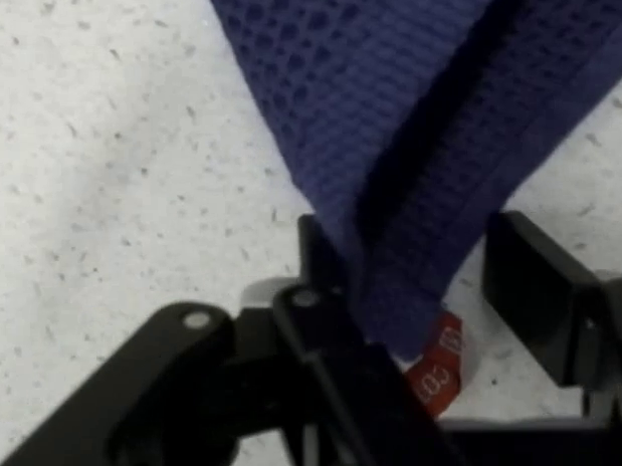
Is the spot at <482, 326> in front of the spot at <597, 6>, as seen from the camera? nope
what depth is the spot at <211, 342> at 11 cm
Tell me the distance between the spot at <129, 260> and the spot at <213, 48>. 6 cm
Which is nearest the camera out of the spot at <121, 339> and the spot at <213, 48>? the spot at <213, 48>
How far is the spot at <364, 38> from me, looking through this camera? 14 cm
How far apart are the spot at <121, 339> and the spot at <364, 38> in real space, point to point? 12 cm
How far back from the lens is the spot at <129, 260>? 20 cm
